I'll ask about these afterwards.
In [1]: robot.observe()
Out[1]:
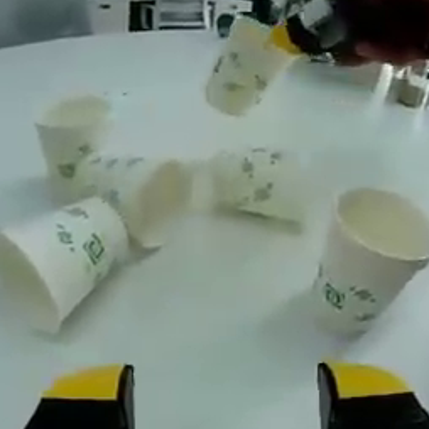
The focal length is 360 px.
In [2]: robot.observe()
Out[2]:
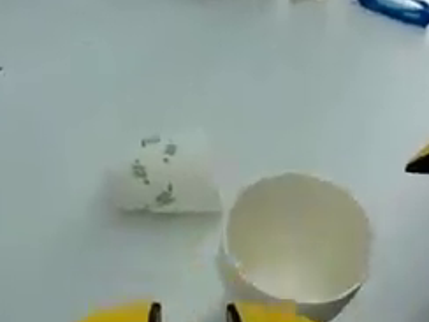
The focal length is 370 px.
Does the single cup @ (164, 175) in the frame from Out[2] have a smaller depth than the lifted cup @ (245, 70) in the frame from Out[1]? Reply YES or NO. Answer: YES.
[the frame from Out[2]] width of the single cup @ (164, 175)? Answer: Approx. 7.2 centimeters.
